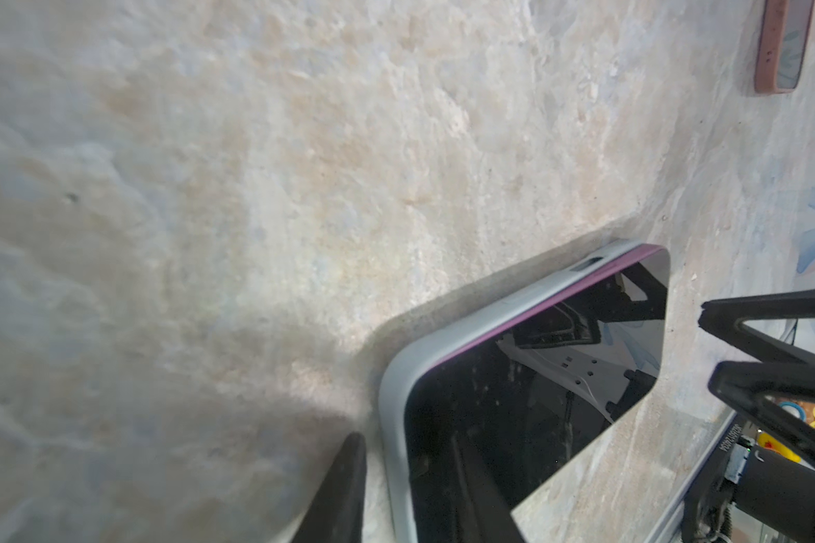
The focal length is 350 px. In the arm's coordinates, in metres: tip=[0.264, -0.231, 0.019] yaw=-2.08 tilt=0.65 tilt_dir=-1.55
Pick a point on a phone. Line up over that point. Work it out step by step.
Phone: pixel (528, 376)
Where the gripper would land: (404, 453)
Error right in the picture ≈ 0.047 m
Error up in the picture ≈ 0.009 m
Picture right, in the arm's axes = (cos(yaw), sin(yaw)) = (cos(-2.08), sin(-2.08)) = (-0.487, -0.873)
Picture up, in the arm's axes = (-sin(yaw), cos(yaw)) = (0.873, -0.487)
Move = error right × picture right + error up × picture up = 0.047 × (-0.487, -0.873) + 0.009 × (0.873, -0.487) = (-0.015, -0.045) m
Target = tip + move = (0.264, -0.231) + (-0.015, -0.045) = (0.249, -0.276) m
Distance to move = √((-0.015)² + (-0.045)²) = 0.047 m
Lined up already (within 0.02 m)? 0.047 ≥ 0.02, so no
